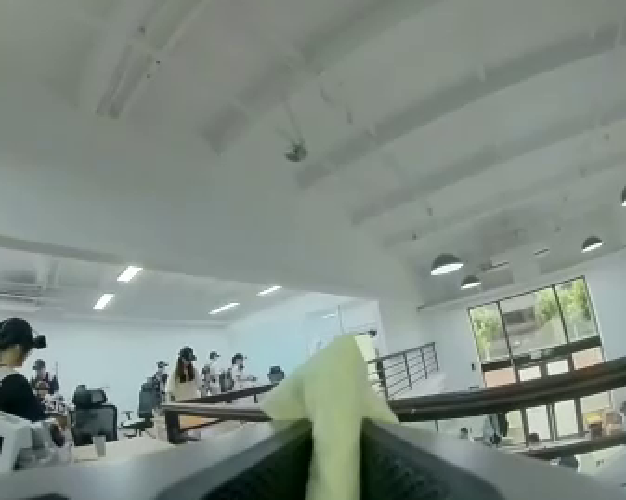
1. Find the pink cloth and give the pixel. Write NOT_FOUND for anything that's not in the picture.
NOT_FOUND
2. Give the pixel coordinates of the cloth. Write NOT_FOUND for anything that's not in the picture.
x=331, y=465
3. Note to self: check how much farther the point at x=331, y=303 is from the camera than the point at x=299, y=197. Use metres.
1.60
